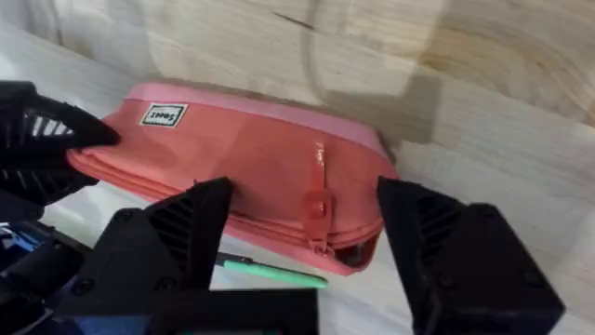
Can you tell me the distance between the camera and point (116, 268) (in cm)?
11.4

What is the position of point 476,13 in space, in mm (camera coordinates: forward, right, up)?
(190, 98, 83)

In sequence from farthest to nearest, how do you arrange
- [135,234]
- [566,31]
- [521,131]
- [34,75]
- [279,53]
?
[34,75] → [279,53] → [521,131] → [566,31] → [135,234]

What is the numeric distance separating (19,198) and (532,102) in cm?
32.7

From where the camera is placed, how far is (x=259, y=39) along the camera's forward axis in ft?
0.79

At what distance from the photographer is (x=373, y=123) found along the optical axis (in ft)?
0.79

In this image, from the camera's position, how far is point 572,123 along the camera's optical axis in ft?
0.66

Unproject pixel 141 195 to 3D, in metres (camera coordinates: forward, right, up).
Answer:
(0.224, -0.105, -0.022)

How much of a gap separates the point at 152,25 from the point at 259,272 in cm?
25.0

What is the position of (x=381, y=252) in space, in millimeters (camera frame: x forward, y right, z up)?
(297, 70, -79)

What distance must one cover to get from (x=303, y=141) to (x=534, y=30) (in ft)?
0.47

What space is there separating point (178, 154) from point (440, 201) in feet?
0.53

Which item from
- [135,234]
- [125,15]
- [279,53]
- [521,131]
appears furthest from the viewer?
[125,15]

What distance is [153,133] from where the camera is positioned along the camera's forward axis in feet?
0.79

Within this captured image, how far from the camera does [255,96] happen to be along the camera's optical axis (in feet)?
0.87

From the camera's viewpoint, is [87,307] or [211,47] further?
[211,47]

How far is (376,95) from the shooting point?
9.11 inches

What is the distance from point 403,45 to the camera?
21.0cm

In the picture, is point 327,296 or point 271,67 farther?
point 327,296

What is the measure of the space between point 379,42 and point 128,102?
0.642 ft

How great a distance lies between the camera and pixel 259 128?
0.23m

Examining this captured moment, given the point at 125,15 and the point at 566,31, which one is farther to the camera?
the point at 125,15

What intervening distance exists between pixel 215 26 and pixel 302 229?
160 mm
